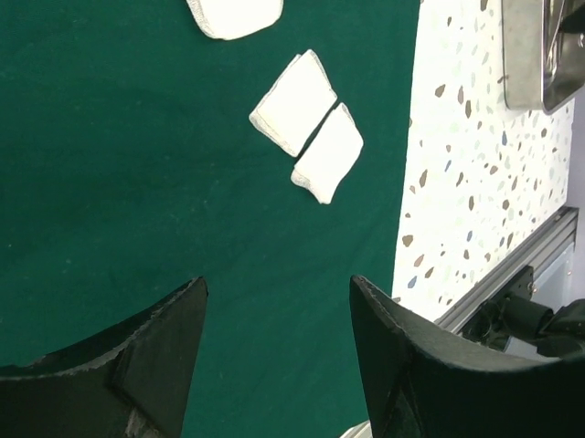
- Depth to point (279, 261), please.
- Roughly 29.0 cm.
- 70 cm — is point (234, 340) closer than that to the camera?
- Yes.
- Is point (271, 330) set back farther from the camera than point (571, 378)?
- Yes.
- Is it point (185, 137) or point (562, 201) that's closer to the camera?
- Point (185, 137).
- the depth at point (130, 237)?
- Roughly 21.9 cm.
